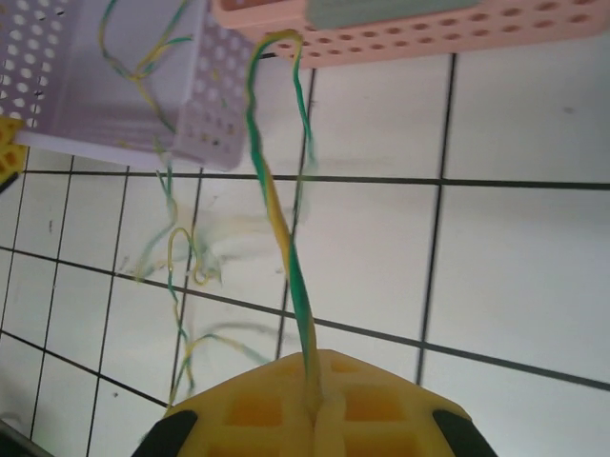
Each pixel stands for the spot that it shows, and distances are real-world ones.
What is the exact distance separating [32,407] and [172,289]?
25.1cm

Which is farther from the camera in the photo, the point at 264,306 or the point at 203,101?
the point at 264,306

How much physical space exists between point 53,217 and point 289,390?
46.2cm

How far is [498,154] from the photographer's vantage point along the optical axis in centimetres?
21.7

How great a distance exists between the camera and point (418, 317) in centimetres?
23.0

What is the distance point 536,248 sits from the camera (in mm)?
204

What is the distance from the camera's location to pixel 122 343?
0.35 metres

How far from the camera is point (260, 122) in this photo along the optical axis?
0.985ft

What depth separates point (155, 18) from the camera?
1.215 ft

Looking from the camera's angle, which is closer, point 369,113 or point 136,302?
point 369,113

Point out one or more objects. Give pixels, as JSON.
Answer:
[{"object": "twisted green-and-yellow cable", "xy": [284, 251]}]

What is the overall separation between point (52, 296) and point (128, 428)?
0.585 feet

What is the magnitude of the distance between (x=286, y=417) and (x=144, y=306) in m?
0.32

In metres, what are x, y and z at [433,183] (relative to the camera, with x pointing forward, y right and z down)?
(0.233, 0.080, -0.031)

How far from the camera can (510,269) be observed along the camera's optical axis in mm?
209

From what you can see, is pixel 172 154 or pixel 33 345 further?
pixel 33 345

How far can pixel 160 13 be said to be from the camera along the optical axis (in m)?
0.37

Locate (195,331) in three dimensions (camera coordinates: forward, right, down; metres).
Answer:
(0.313, -0.091, 0.083)
